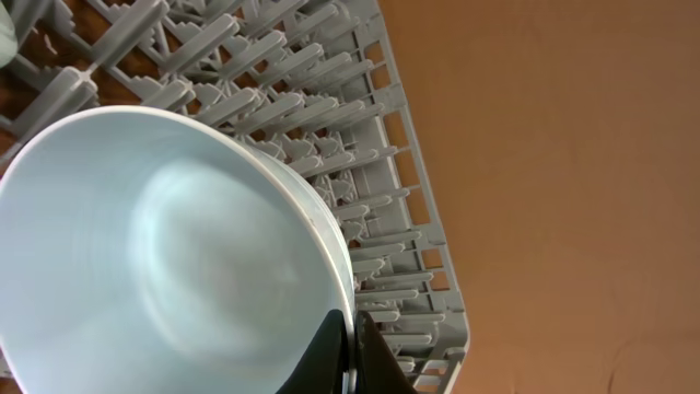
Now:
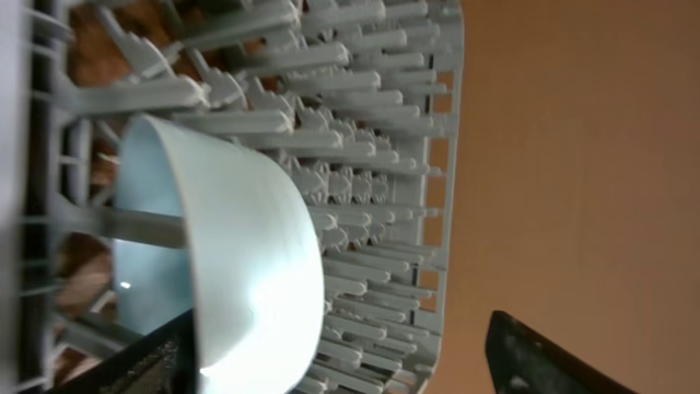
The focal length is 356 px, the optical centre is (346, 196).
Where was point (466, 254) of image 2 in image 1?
[464, 218]
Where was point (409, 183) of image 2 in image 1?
[377, 169]
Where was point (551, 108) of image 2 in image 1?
[495, 38]
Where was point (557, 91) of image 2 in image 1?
[494, 18]
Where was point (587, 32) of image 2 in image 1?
out of view
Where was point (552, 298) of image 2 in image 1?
[568, 233]
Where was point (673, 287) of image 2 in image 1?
[692, 178]
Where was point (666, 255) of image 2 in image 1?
[673, 147]
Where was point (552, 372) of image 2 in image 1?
on the gripper
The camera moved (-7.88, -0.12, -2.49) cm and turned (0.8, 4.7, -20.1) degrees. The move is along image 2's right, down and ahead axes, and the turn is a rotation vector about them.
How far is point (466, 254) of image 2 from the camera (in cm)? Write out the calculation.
Same point in image 1: (464, 218)
Lens distortion: small
Without the rotation = (464, 218) rotated by (-0.8, -4.7, 20.1) degrees = (418, 256)
Parallax in x = 418 - 466 = -48 px
Pixels from centre = 418 - 346 = 72 px
Depth = (focal length × move right - pixels from centre × move ahead) / parallax = (356 × (-7.88) - 72 × (-2.49)) / (-48) = (-2805.28 - (-179.28)) / (-48) = -2626 / (-48) = 54.7 cm
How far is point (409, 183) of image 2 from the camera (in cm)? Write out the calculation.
Same point in image 1: (377, 169)
Lens distortion: small
Without the rotation = (377, 169) rotated by (-0.8, -4.7, 20.1) degrees = (355, 181)
Parallax in x = 355 - 409 = -54 px
Pixels from centre = 355 - 346 = 9 px
Depth = (focal length × move right - pixels from centre × move ahead) / parallax = (356 × (-7.88) - 9 × (-2.49)) / (-54) = (-2805.28 - (-22.41)) / (-54) = -2782.87 / (-54) = 51.5 cm
